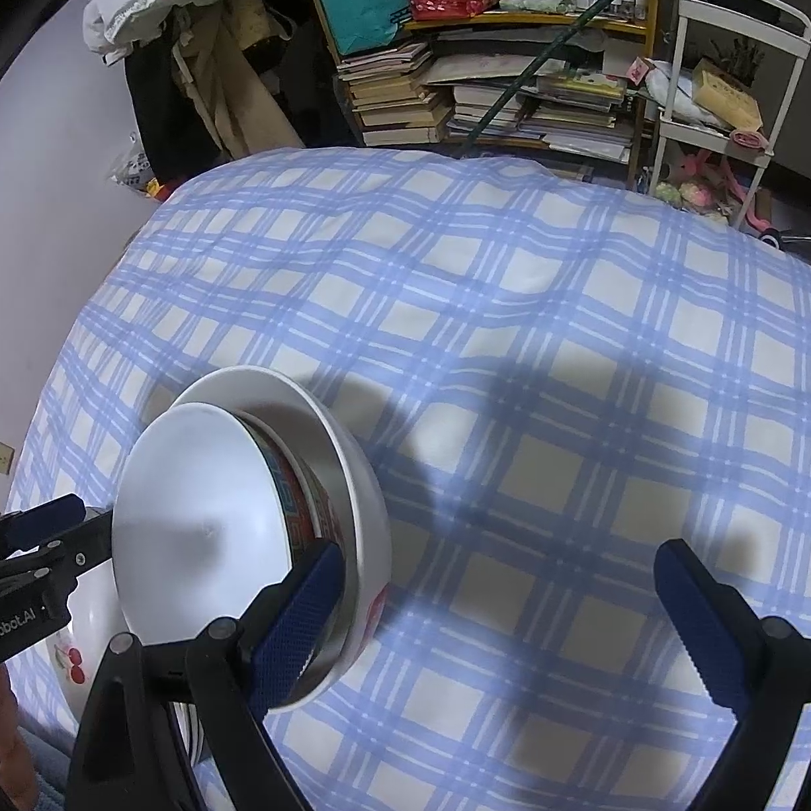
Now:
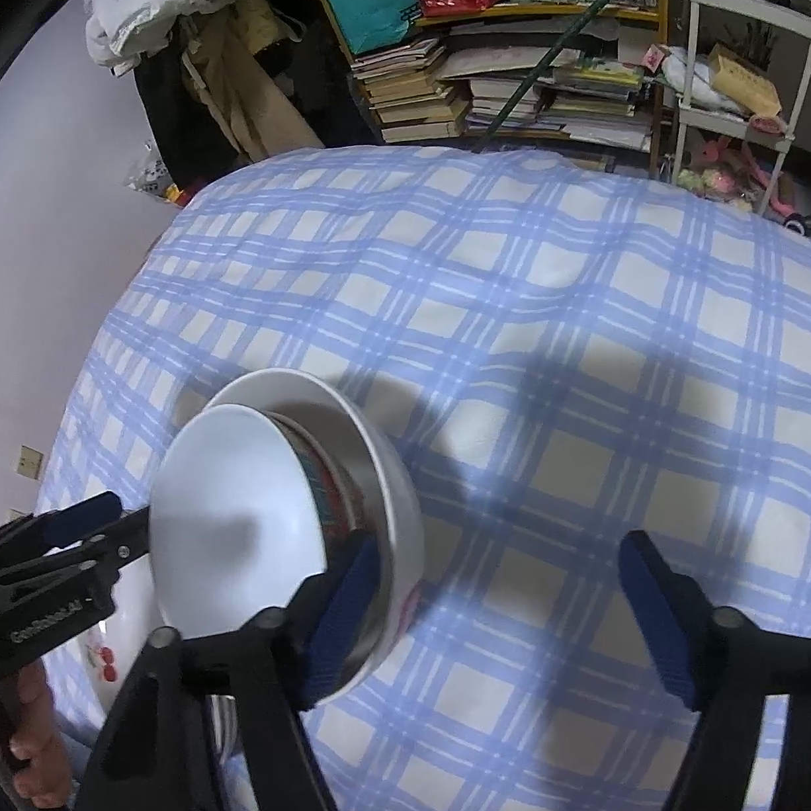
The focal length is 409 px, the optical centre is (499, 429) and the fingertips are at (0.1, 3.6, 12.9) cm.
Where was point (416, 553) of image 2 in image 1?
[383, 557]
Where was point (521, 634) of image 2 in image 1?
[490, 640]
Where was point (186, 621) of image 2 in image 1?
[149, 626]
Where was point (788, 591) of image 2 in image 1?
[759, 597]
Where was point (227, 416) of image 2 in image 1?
[193, 414]
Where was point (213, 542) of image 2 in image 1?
[176, 545]
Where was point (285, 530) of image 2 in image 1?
[251, 533]
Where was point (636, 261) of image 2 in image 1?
[609, 269]
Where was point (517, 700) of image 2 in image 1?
[487, 706]
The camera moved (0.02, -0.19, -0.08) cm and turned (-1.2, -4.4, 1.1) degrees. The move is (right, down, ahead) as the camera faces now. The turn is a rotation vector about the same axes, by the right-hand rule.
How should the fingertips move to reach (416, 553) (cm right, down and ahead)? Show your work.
Same point in image 1: (383, 557)
Lens distortion: small
With the camera's turn undone = (383, 557) rotated by (1.2, 4.4, -1.1) degrees = (419, 547)
Shift in y = 547 - 553 = -6 px, too small to triangulate
Depth by eye ~ 14.2 cm
Right of the camera ~ -3.0 cm
Down from the camera ~ 4.5 cm
Offset = (right, down, depth) - fingertips = (-3.0, 4.5, 14.2) - (0.1, 3.6, 12.9) = (-3.1, 0.9, 1.3) cm
Would the fingertips close on that exact spot? maybe
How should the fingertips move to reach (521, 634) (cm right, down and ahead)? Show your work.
Same point in image 1: (490, 640)
Lens distortion: too large to triangulate
Depth by eye ~ 15.6 cm
Right of the camera ~ 0.9 cm
Down from the camera ~ 8.6 cm
Offset = (right, down, depth) - fingertips = (0.9, 8.6, 15.6) - (0.1, 3.6, 12.9) = (0.8, 5.0, 2.7) cm
Would the fingertips close on that exact spot? no
